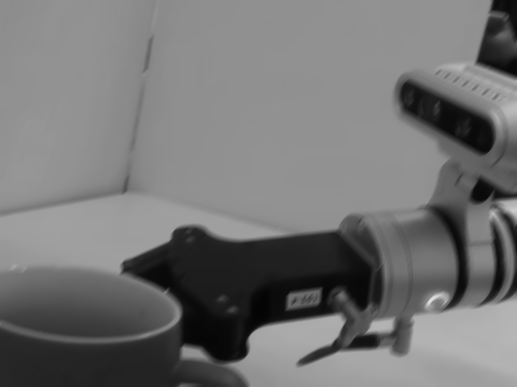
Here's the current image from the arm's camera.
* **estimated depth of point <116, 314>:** 281 mm
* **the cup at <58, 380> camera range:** 224 mm
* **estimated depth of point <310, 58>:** 848 mm
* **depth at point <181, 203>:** 937 mm
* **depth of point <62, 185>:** 792 mm
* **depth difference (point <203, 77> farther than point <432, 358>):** 366 mm
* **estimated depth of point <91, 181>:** 851 mm
